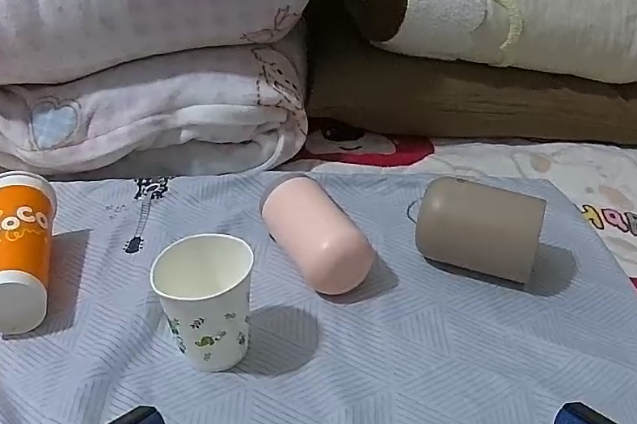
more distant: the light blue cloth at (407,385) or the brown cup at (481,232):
brown cup
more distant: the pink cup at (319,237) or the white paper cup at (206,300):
pink cup
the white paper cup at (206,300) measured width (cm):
6.2
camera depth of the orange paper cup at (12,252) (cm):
43.0
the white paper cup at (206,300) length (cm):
9.7
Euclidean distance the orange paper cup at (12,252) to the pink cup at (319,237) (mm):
253
